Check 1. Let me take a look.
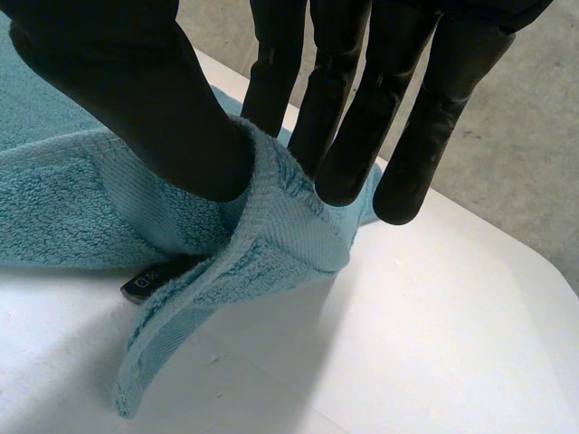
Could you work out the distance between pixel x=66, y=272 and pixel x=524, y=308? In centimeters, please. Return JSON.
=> {"value_cm": 42}
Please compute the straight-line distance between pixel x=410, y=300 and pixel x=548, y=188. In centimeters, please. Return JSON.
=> {"value_cm": 44}
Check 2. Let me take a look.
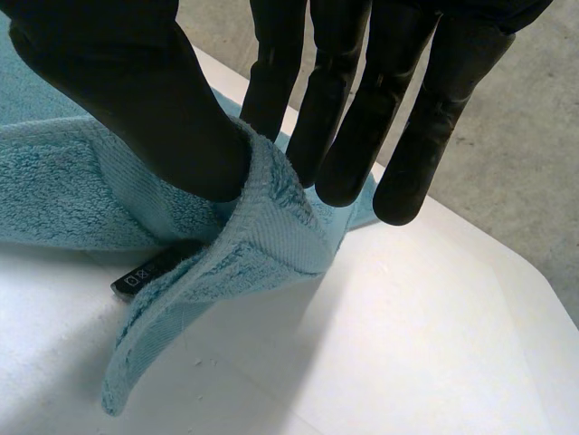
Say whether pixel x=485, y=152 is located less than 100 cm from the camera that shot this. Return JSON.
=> {"value": true}
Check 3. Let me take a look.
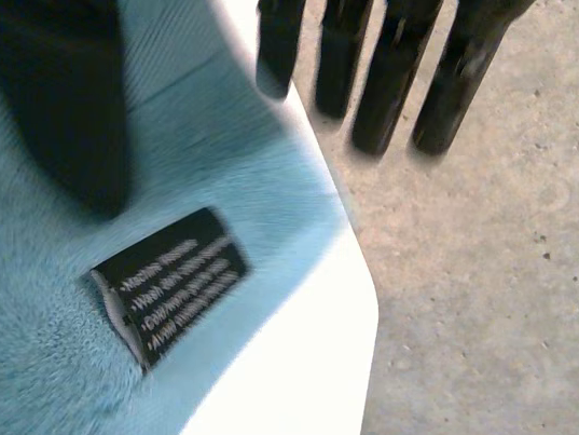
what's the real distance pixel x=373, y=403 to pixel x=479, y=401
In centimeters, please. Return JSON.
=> {"value_cm": 15}
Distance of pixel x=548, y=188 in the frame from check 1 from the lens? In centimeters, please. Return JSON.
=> {"value_cm": 57}
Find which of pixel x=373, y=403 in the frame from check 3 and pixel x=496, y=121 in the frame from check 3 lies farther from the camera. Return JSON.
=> {"value": "pixel x=373, y=403 in the frame from check 3"}
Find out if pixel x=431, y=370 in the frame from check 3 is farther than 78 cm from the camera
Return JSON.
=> {"value": false}
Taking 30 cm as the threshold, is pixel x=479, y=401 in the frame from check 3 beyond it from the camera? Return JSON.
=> {"value": true}
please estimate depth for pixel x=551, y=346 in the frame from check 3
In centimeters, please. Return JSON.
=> {"value_cm": 54}
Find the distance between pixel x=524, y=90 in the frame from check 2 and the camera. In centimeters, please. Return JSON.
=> {"value_cm": 54}
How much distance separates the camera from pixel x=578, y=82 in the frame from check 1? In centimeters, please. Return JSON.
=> {"value_cm": 51}
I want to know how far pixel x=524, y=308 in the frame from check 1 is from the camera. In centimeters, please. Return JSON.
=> {"value_cm": 38}
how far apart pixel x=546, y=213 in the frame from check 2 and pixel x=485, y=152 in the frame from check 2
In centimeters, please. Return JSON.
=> {"value_cm": 14}
